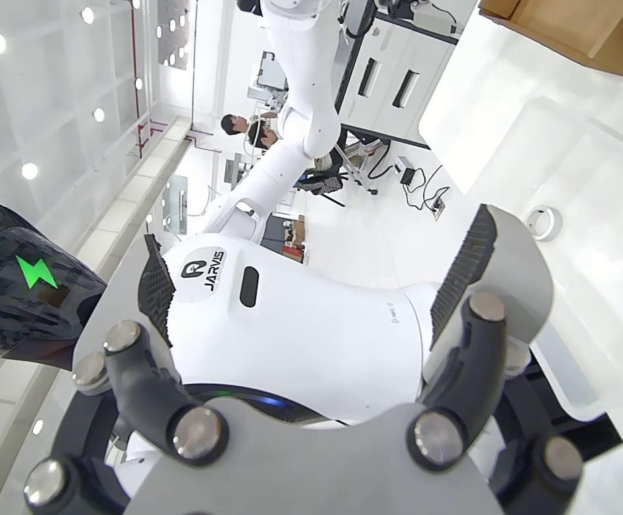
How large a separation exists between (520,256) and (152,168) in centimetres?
617.2

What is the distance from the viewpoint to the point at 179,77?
5.236 m

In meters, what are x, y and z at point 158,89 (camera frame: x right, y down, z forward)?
(-2.747, -2.940, 5.310)

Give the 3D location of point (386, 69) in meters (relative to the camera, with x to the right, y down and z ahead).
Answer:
(0.229, -0.593, 0.934)

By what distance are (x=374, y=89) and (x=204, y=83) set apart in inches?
213.94

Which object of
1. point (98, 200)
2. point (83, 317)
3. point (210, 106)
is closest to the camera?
point (83, 317)

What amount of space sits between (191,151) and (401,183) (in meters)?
4.559

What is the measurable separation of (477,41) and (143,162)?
19.485ft

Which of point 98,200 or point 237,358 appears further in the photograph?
point 98,200

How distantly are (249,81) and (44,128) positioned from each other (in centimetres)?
297.5

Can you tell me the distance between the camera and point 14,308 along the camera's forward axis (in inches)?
16.15

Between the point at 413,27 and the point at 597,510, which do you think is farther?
the point at 413,27

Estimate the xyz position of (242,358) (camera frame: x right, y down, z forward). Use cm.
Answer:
(-8.4, 11.8, 39.3)

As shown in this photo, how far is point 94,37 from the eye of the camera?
375.8 centimetres

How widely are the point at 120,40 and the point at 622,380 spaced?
5.971m

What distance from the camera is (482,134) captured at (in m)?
0.570

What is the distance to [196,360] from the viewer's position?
1.236 feet

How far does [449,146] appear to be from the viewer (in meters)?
0.681

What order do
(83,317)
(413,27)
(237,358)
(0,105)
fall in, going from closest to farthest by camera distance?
1. (237,358)
2. (83,317)
3. (413,27)
4. (0,105)

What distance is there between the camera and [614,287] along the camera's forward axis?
326 millimetres

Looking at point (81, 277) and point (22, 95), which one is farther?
point (22, 95)

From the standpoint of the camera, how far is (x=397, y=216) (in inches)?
98.87

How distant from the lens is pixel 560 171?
40.4 cm
